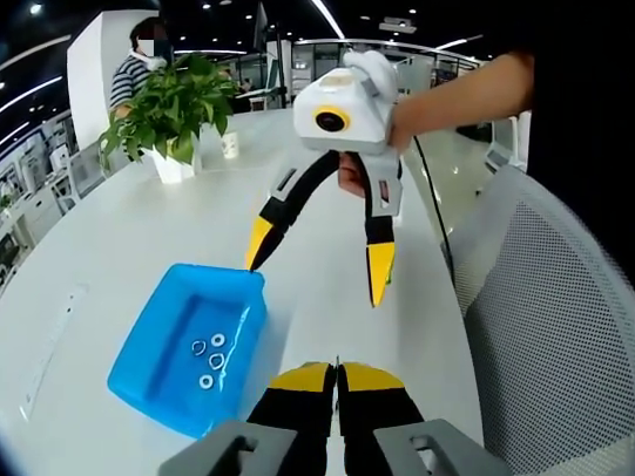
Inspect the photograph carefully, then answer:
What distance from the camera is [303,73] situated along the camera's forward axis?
16.643ft

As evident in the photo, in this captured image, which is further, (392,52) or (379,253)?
(392,52)

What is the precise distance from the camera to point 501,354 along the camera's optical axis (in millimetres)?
188

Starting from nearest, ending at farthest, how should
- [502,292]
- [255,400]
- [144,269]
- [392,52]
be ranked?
[255,400] < [502,292] < [144,269] < [392,52]

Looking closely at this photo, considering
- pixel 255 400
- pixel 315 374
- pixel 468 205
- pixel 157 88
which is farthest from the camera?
pixel 468 205

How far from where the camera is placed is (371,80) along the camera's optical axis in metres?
0.159

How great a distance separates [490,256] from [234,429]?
32.6cm

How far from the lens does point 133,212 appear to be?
1.593 ft

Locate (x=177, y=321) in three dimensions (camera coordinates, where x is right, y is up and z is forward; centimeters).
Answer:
(-16.4, -9.4, 24.4)

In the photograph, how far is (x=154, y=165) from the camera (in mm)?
777

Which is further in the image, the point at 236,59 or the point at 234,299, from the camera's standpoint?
the point at 236,59

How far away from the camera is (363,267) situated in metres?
0.314

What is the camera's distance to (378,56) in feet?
0.497

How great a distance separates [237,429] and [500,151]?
2280 mm

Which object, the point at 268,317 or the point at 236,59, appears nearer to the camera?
the point at 268,317

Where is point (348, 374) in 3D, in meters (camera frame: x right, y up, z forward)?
(0.013, -0.059, 0.095)

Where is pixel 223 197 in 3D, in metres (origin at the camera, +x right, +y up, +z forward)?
(-0.199, 0.087, 0.495)

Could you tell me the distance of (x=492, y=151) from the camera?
166.4 cm

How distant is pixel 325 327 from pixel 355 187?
150mm

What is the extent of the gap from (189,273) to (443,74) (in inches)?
247.51

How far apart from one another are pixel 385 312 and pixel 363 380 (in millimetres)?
180

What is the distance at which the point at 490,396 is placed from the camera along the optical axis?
0.566 feet

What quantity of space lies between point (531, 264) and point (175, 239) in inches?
20.27
